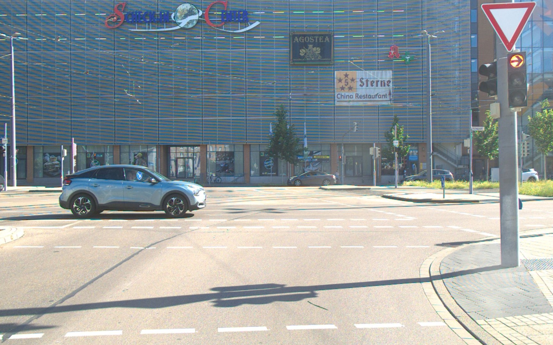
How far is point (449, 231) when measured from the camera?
1266cm

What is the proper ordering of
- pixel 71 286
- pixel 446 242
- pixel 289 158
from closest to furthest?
pixel 71 286, pixel 446 242, pixel 289 158

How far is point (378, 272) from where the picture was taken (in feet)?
25.5

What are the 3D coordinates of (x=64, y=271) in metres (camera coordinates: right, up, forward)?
(-3.11, -1.38, 7.50)

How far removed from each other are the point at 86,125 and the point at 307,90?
2732cm

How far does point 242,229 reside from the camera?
12.7 metres

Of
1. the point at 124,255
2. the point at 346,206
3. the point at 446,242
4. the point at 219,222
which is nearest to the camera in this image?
the point at 124,255

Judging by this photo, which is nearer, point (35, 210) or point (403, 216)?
point (403, 216)

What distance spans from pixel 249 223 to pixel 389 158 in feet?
141

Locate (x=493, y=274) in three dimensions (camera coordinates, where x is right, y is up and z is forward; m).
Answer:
(3.18, -1.42, 7.53)

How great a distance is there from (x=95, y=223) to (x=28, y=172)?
192 ft

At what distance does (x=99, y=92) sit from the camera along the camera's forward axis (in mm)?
62759

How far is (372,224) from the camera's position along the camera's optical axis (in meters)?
13.8

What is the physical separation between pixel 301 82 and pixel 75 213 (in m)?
49.9

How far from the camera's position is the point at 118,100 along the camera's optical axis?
62.8 m

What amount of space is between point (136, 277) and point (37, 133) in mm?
62312

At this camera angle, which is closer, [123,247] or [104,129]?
[123,247]

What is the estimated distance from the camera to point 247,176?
63.1 m

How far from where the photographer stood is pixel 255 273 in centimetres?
768

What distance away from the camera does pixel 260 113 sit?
6261 cm

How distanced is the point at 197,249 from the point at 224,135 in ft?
176

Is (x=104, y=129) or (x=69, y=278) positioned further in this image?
(x=104, y=129)

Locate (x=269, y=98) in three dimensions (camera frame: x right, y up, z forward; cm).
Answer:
(-85, 858, 6256)
